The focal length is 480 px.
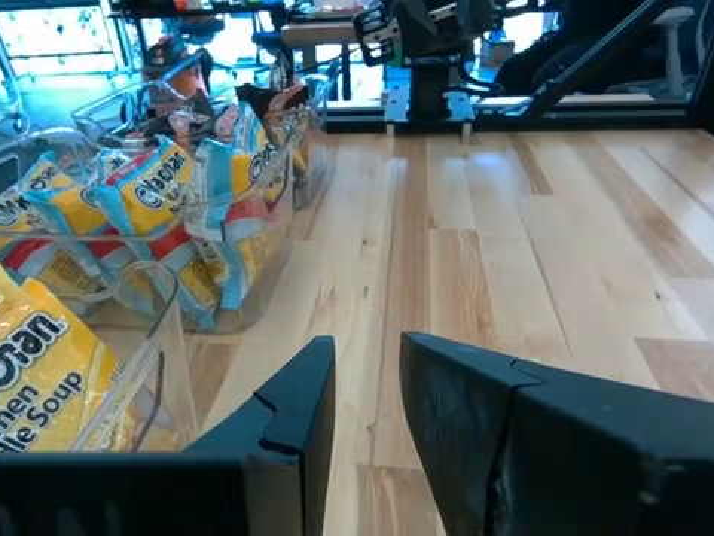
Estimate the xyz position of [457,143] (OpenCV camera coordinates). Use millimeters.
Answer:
(138, -172, 681)

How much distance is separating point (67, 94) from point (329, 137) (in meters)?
4.576

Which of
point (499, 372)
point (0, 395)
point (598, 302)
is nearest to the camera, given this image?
point (499, 372)

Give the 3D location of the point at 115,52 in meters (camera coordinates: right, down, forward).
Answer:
(-2.254, -2.007, 4.310)

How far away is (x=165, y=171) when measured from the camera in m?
0.342

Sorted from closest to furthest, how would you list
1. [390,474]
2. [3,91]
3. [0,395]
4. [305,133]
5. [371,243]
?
[0,395] < [390,474] < [371,243] < [305,133] < [3,91]

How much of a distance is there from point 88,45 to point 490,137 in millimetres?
4777

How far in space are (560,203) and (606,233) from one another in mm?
68

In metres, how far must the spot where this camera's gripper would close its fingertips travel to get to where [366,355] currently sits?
0.216

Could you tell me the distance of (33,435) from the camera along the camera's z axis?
169 mm

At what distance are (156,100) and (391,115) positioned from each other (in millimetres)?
334

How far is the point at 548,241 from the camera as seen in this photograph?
442 mm

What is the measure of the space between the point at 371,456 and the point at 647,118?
68.0cm

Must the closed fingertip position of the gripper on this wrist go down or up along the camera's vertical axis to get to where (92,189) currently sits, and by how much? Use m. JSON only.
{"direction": "up", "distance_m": 0.073}

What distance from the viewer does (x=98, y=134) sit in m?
0.495

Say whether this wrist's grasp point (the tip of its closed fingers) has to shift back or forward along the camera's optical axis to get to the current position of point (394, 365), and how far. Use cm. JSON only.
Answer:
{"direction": "forward", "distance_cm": 20.4}

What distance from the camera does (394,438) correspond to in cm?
26.5

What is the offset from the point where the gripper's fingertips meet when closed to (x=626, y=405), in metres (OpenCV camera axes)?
(0.028, -0.005, -0.056)

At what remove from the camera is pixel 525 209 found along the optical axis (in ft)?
1.638

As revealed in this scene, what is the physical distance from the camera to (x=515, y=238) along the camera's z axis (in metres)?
0.449

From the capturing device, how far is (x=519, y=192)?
0.536 meters

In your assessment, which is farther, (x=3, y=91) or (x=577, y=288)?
(x=3, y=91)

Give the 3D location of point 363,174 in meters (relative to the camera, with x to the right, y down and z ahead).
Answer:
(0.007, -0.114, 0.595)

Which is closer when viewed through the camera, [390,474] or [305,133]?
[390,474]

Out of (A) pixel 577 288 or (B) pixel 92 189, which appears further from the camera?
(A) pixel 577 288

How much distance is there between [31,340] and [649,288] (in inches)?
15.92

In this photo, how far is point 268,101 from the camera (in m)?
0.472
